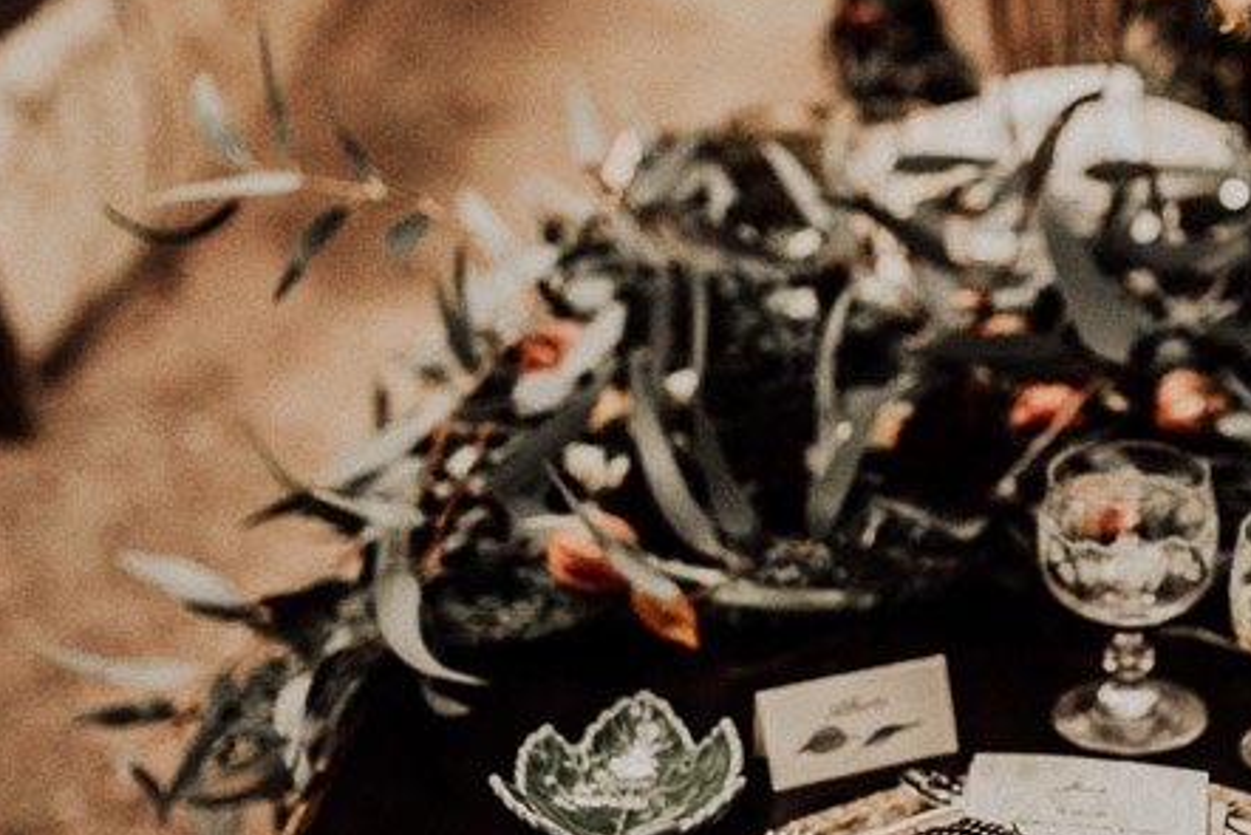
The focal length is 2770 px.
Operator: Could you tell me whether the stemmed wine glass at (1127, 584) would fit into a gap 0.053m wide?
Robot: no
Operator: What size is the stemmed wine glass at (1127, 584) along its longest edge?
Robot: 0.15m
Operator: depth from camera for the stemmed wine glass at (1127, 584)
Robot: 1.33m
